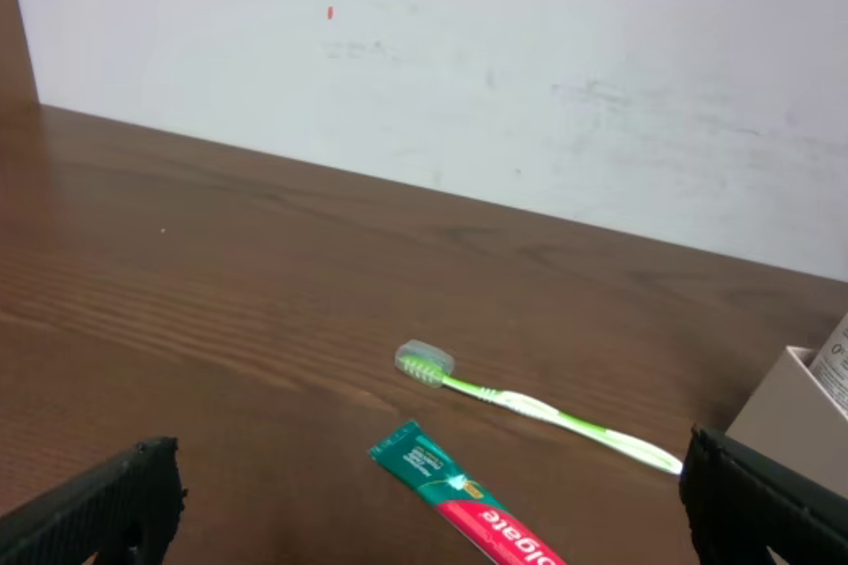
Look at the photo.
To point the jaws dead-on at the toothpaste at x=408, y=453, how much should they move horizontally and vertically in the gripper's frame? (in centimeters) Left 0.6cm, down 14.5cm
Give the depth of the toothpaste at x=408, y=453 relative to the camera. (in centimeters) 29.0cm
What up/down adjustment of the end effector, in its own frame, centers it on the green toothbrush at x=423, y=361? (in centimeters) Down 13.6cm
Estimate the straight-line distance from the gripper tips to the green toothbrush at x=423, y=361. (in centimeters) 26.0cm
